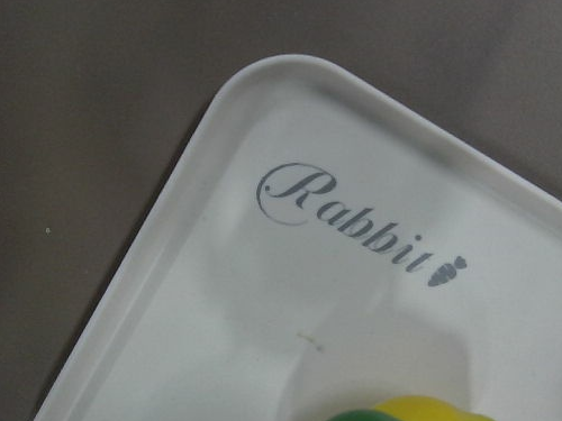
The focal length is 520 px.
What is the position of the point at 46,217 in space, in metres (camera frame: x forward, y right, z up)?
(0.220, -0.096, -0.003)

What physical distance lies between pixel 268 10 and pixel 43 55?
9.1 centimetres

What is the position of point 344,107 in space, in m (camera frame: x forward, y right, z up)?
(0.202, 0.025, 0.040)

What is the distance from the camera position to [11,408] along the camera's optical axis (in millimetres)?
231

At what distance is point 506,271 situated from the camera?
20.6 cm

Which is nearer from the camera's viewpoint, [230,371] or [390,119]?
[390,119]

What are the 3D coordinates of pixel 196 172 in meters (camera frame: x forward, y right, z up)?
(0.205, -0.033, 0.015)

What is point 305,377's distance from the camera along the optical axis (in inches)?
8.58

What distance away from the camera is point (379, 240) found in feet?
0.684

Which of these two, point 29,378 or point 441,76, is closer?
point 441,76

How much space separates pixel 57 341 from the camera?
0.226 metres

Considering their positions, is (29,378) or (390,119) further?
(29,378)

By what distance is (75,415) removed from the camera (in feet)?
0.741

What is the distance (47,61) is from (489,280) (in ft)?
0.646

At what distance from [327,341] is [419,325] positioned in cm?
3.8

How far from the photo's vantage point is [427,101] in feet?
0.663

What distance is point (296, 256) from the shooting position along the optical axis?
212 millimetres

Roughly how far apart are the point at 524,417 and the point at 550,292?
5.4 cm

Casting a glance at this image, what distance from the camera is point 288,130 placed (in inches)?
8.10

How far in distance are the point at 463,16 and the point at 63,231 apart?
181mm
